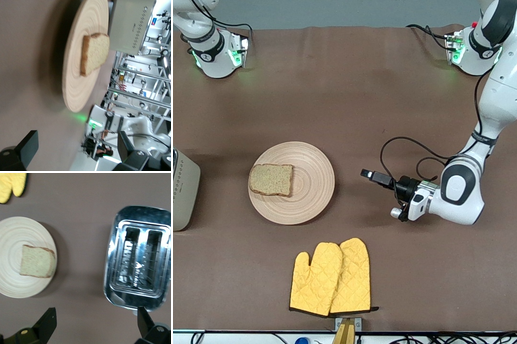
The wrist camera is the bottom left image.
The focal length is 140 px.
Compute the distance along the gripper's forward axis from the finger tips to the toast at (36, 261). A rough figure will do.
34 cm
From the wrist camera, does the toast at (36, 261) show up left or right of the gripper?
Left
